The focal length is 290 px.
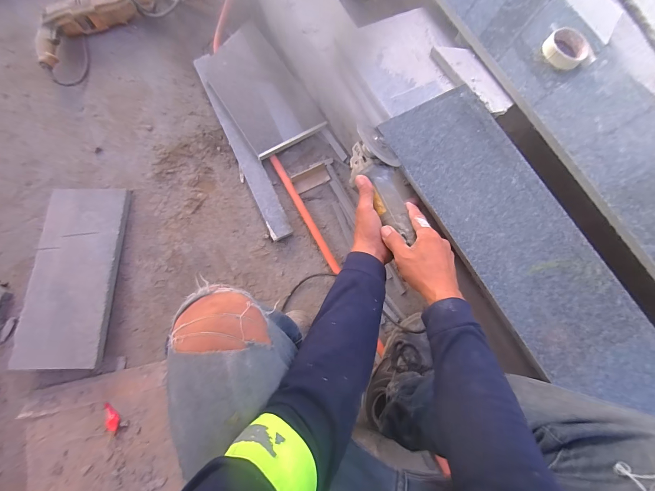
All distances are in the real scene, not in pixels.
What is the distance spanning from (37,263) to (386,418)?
2.897 feet

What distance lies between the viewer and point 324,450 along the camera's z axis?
0.917 feet

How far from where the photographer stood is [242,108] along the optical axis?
31.71 inches

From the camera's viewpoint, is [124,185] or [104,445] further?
[124,185]

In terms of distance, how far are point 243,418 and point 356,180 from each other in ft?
1.285

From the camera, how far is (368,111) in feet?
2.012

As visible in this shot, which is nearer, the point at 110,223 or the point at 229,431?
the point at 229,431

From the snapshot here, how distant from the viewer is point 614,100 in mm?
584

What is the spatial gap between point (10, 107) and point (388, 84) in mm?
1100

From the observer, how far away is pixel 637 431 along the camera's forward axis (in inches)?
12.20

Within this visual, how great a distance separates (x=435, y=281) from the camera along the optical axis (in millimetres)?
392

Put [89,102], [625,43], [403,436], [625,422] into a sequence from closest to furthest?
[625,422] → [403,436] → [625,43] → [89,102]

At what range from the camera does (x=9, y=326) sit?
0.704 metres

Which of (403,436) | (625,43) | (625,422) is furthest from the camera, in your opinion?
(625,43)

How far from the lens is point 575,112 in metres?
0.570

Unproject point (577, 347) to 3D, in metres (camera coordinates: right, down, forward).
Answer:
(0.415, 0.170, 0.477)

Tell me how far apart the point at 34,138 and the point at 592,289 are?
1.370 m

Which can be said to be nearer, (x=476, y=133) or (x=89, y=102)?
(x=476, y=133)

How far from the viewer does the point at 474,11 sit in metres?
0.617

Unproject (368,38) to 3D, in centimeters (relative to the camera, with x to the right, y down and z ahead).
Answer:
(9.0, -45.8, 63.6)

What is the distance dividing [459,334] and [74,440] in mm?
879

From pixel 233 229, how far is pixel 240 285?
0.151 m

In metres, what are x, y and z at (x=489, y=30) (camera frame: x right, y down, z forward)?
(0.334, -0.444, 0.593)
